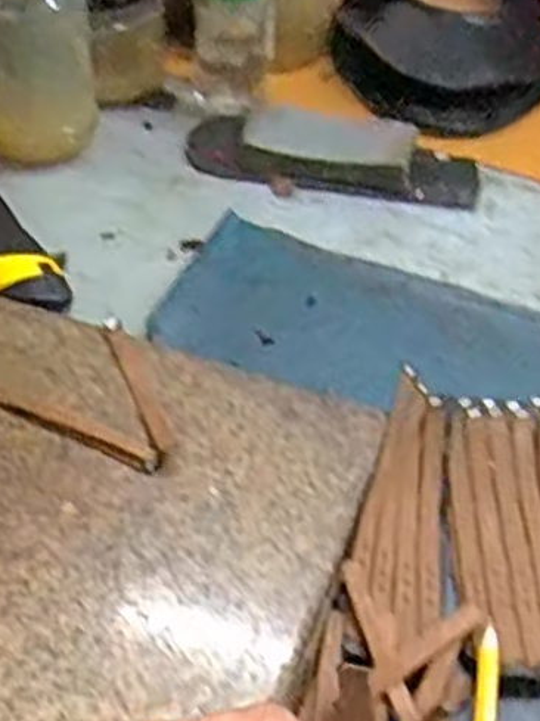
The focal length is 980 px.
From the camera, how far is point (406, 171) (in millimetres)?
601

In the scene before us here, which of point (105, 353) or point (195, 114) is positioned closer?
point (105, 353)

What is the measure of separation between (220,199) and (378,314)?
129mm

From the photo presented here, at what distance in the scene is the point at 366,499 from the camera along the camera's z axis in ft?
1.397

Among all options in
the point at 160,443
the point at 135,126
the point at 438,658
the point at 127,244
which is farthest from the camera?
the point at 135,126

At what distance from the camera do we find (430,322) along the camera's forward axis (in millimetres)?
514

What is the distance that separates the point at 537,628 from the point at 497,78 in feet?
1.344

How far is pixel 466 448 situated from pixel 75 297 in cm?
22.1

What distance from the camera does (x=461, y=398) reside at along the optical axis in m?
0.476

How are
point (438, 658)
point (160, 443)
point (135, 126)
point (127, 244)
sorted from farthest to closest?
point (135, 126), point (127, 244), point (160, 443), point (438, 658)

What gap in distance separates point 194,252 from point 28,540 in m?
0.213

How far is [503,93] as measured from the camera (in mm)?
661

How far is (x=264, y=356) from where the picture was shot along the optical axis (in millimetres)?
509

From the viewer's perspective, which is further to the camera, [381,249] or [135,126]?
[135,126]

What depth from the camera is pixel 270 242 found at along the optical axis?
0.564 m

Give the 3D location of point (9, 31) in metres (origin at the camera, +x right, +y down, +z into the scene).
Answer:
(-0.143, -0.181, 0.549)

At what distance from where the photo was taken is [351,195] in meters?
0.592

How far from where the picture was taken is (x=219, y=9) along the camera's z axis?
0.612m

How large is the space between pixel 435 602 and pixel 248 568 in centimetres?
8.2

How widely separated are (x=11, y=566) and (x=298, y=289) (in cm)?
22.7

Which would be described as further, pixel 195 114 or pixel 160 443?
pixel 195 114

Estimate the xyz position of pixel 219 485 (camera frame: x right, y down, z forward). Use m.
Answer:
(-0.022, 0.054, 0.417)

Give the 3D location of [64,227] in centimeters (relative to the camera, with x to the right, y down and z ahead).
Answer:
(-11.8, -7.6, 56.5)
